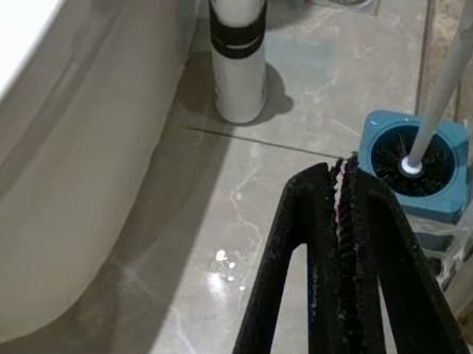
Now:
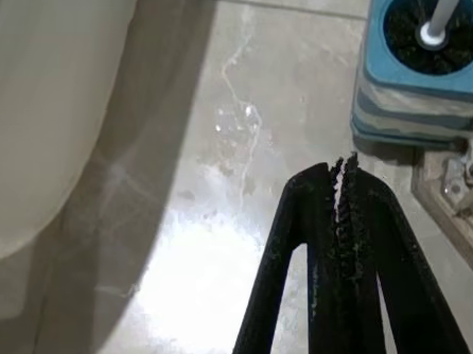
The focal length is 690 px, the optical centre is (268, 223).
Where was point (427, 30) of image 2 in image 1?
[407, 161]
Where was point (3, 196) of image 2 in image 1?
[31, 278]
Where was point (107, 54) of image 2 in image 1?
[133, 172]
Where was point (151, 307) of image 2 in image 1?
out of view
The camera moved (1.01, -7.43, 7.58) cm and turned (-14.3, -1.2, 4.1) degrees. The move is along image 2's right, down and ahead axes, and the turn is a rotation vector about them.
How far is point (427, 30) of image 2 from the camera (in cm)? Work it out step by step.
Same point in image 1: (407, 161)
Lens distortion: small
Corrected for the turn = (407, 161) rotated by (14.3, 1.2, -4.1) degrees = (419, -32)
Shift in y = -32 − 30 = -62 px
Pixels from centre = -32 − 223 = -255 px
Depth = (focal length × move down − pixels from centre × move ahead) / shift = (690 × (-7.43) − (-255) × 7.58) / (-62) = (-5126.7 − (-1932.9)) / (-62) = -3193.8 / (-62) = 51.5 cm
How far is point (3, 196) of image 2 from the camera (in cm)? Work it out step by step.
Same point in image 1: (31, 278)
Lens distortion: small
Corrected for the turn = (31, 278) rotated by (14.3, 1.2, -4.1) degrees = (44, 121)
Shift in y = 121 − 196 = -75 px
Pixels from centre = 121 − 223 = -102 px
Depth = (focal length × move down − pixels from centre × move ahead) / shift = (690 × (-7.43) − (-102) × 7.58) / (-75) = (-5126.7 − (-773.16)) / (-75) = -4353.54 / (-75) = 58.0 cm
